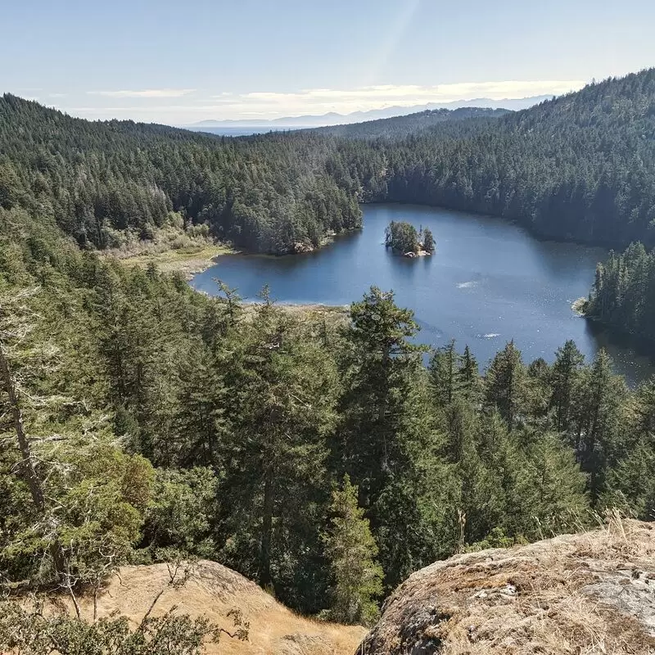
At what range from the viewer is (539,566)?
7.31m

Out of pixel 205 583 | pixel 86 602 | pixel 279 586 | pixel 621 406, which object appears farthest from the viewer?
pixel 621 406

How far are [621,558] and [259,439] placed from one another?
13726 mm

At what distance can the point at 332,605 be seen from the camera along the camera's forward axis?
1789 centimetres

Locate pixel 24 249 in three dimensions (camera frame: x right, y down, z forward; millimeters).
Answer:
(-35112, -9075, 56844)

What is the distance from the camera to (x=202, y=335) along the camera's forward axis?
145 feet

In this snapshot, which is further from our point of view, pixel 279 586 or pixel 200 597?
pixel 279 586

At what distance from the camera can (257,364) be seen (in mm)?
18766

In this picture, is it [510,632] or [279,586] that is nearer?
[510,632]

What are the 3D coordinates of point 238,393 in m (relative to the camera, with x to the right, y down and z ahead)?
(-3.63, 2.69, 20.00)

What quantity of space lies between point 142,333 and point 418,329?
678 inches

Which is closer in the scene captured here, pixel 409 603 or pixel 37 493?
pixel 409 603

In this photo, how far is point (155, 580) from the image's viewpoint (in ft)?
49.0

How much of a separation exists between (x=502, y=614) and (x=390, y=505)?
14.5m

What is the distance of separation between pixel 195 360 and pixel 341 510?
12.0 m

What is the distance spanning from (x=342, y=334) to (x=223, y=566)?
32.4 feet

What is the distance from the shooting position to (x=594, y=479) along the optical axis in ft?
142

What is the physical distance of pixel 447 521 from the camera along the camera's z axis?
22203 millimetres

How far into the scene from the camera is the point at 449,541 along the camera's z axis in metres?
21.4

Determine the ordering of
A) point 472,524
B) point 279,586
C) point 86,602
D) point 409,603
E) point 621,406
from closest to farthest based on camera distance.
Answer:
point 409,603
point 86,602
point 279,586
point 472,524
point 621,406

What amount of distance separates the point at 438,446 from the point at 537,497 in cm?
840

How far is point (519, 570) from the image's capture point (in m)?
7.40

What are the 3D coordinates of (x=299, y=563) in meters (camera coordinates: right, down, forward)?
(-1.16, 9.67, 20.05)
